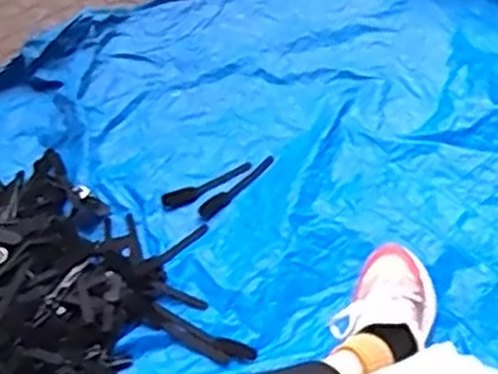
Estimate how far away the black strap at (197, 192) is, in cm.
106.3
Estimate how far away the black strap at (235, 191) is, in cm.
105.5
